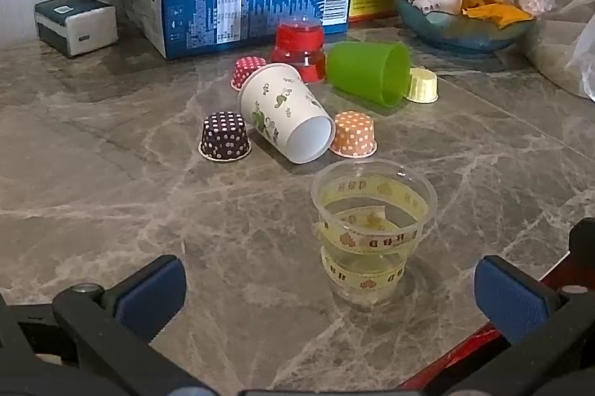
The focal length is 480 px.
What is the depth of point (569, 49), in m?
0.628
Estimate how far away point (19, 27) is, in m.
0.657
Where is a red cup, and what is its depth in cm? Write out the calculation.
Location: (299, 43)
Edge pixels: (273, 50), (323, 50)
Apparent span = 323 - 273 = 50 px
True span ≈ 6.1 cm
Depth = focal length * true span / apparent span = 480 * 6.1 / 50 = 58.6 cm
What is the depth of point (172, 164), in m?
0.414
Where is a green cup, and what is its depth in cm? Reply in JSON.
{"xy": [371, 71], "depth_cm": 51.1}
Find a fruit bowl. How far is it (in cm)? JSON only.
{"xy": [463, 21], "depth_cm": 64.7}
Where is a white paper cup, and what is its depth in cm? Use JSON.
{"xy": [288, 122], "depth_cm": 40.6}
